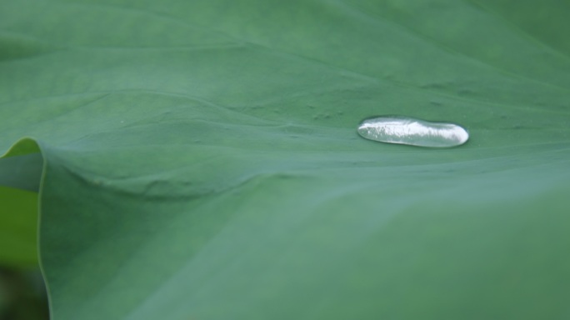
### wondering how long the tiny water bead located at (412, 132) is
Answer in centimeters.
My estimate is 2.7 cm.

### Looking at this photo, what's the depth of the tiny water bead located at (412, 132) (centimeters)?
The tiny water bead located at (412, 132) sits about 23.7 cm away.

